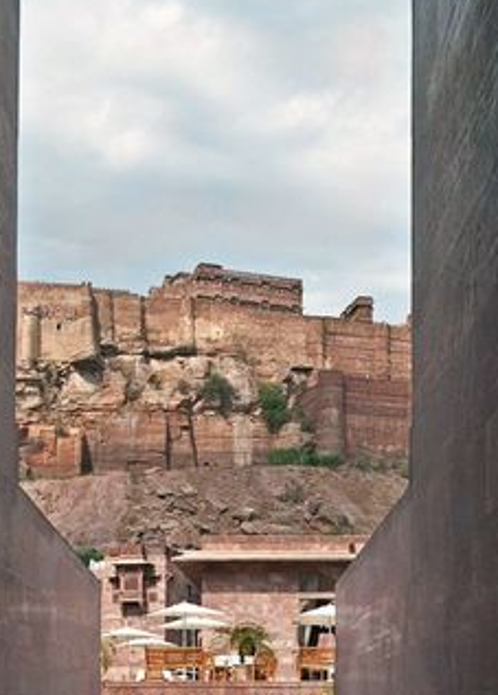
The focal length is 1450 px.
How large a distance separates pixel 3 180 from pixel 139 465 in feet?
218

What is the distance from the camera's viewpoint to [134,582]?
1756 inches

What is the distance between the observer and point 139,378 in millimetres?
79321

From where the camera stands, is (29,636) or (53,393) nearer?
(29,636)

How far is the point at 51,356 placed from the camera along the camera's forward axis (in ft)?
255

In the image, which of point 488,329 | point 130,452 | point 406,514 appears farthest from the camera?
point 130,452

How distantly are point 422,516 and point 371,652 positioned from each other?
187 inches

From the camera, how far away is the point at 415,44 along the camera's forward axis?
10.7 m

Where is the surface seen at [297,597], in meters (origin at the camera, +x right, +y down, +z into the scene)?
(1.12, 5.87, 34.25)

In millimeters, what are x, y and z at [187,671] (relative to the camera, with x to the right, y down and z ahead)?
(-1194, 6275, 28161)

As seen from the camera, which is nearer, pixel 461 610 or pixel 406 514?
pixel 461 610

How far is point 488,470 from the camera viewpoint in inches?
264

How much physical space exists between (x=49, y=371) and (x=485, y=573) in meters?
72.1

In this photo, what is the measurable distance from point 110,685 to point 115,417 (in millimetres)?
53246

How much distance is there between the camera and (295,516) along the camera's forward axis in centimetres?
7055

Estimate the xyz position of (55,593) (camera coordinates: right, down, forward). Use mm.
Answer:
(-1838, 2336, 13785)

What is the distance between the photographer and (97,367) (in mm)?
78530

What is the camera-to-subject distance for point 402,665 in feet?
35.8

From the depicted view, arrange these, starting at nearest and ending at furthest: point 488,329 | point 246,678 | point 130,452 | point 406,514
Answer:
point 488,329 < point 406,514 < point 246,678 < point 130,452

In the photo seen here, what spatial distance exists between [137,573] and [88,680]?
26.8 meters

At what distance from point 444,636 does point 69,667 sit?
7.67m

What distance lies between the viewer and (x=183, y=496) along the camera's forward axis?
71.2m

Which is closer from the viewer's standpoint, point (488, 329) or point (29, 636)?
point (488, 329)
